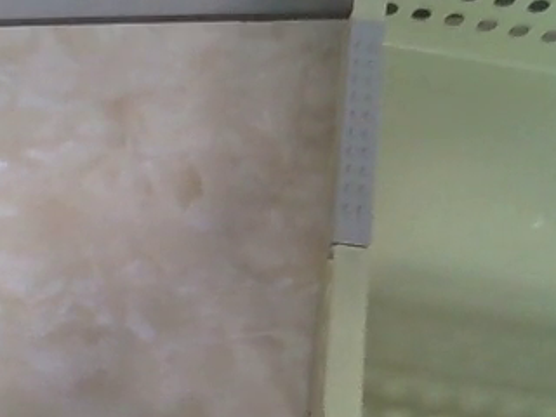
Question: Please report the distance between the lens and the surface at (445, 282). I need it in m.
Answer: around 0.293 m

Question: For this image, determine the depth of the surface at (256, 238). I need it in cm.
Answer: around 28.8 cm

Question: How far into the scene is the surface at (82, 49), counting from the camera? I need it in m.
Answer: around 0.306 m

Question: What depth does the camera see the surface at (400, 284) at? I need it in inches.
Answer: around 11.4 in

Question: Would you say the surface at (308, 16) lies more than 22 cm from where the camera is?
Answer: yes

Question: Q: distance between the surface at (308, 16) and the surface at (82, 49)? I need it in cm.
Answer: around 11.1 cm

